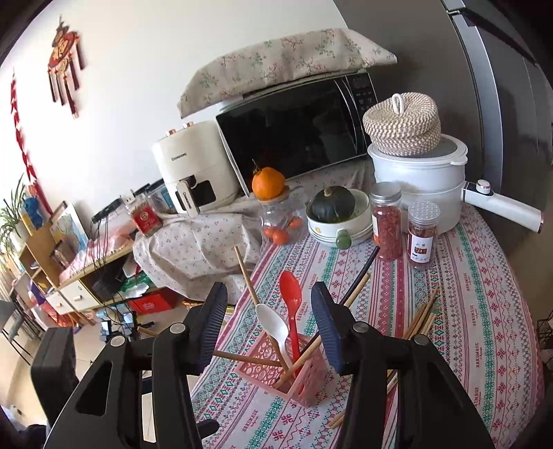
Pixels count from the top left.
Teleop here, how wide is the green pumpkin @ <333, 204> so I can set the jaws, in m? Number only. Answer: 0.099
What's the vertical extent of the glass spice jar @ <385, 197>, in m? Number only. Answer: 0.145
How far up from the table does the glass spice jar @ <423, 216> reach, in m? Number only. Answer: 0.117
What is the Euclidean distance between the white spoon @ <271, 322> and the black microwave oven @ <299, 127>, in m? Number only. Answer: 0.479
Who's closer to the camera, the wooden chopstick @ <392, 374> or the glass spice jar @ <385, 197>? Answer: wooden chopstick
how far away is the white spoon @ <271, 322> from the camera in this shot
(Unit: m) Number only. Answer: 0.227
